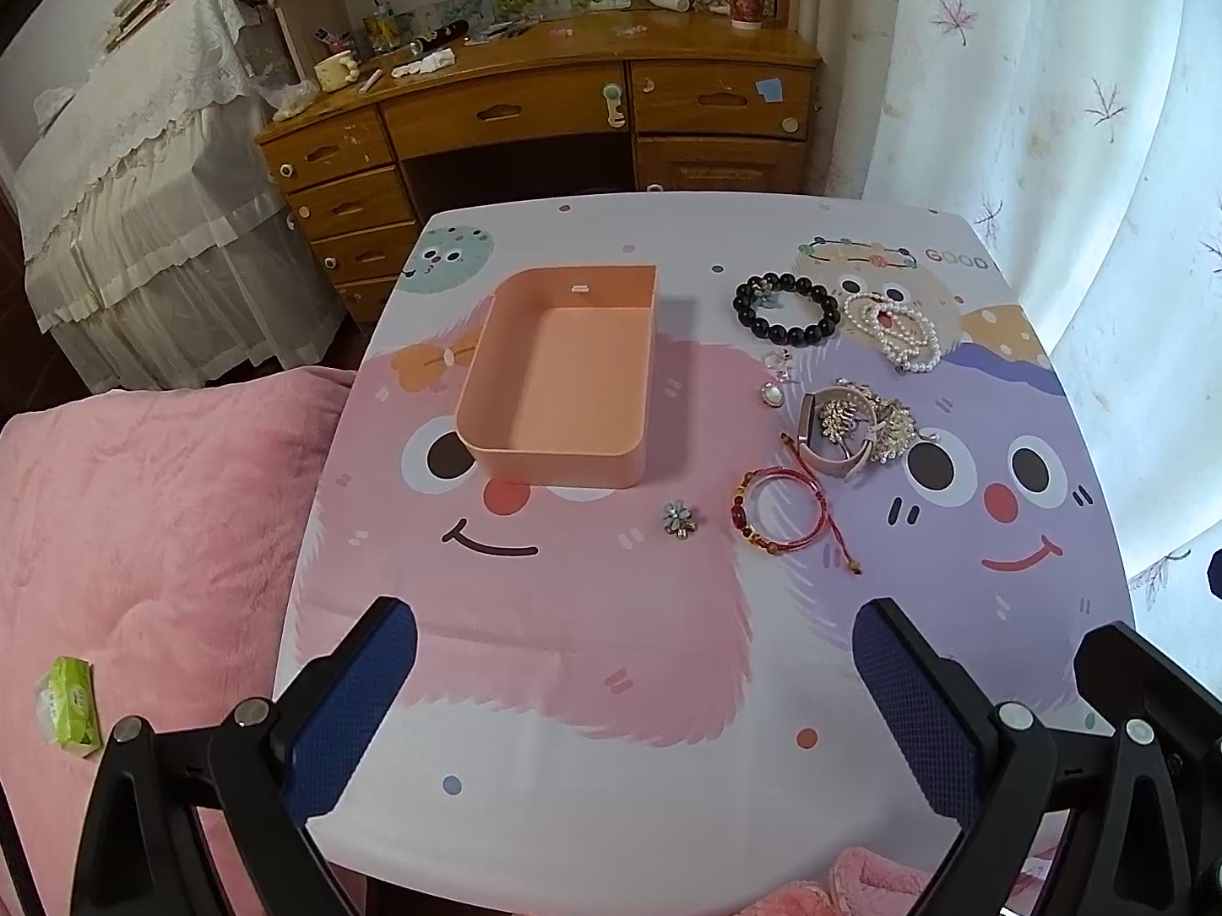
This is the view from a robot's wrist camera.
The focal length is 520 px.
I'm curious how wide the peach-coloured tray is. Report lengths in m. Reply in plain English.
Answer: The span of the peach-coloured tray from edge to edge is 0.136 meters.
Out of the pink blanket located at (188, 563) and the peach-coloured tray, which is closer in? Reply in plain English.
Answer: Depth-wise, of the pink blanket located at (188, 563) and the peach-coloured tray, the nearer is the peach-coloured tray.
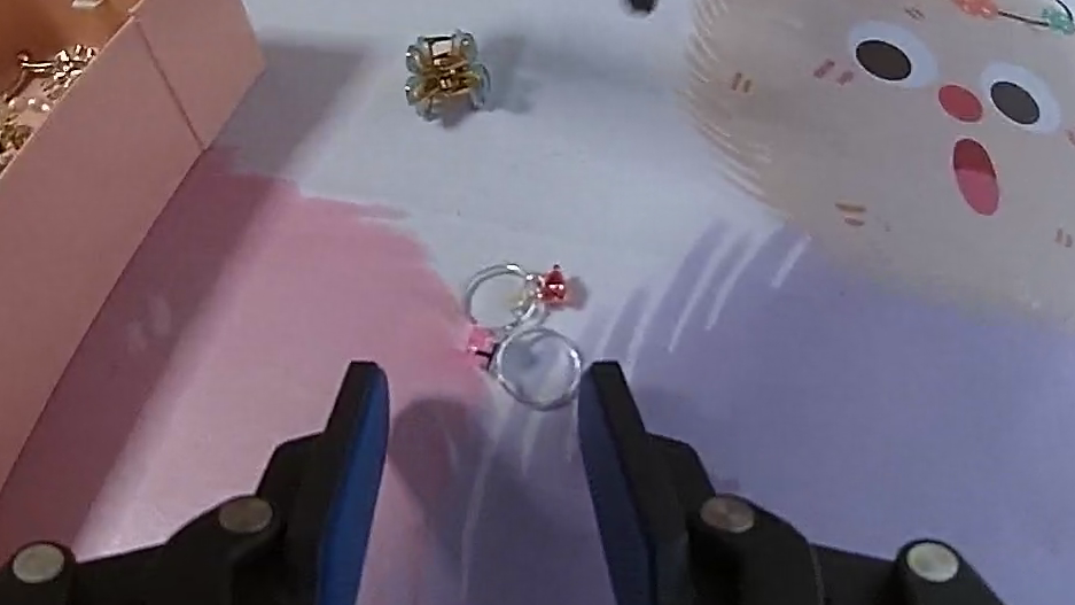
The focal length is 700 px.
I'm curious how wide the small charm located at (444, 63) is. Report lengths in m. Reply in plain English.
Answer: The span of the small charm located at (444, 63) from edge to edge is 0.020 meters.
